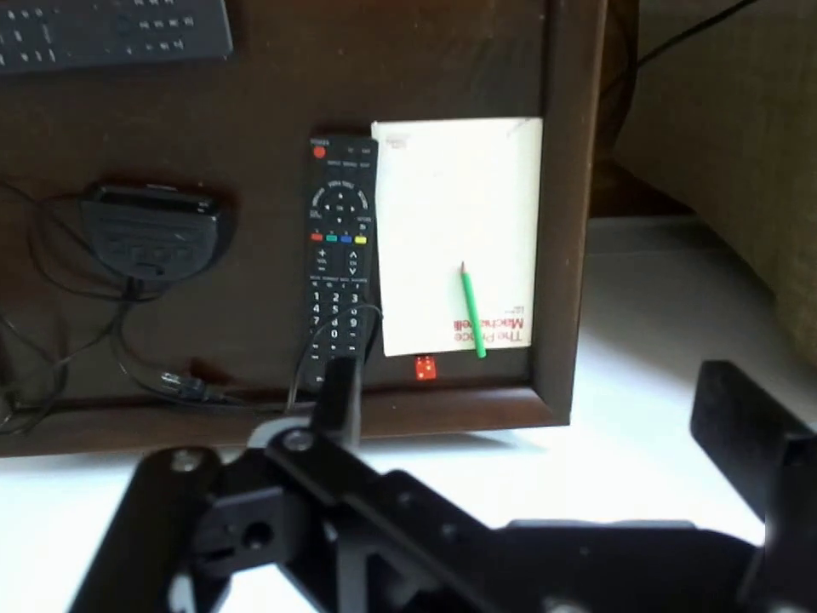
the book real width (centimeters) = 12.5
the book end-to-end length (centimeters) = 18.7
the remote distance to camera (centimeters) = 40.7
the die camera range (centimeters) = 53.1
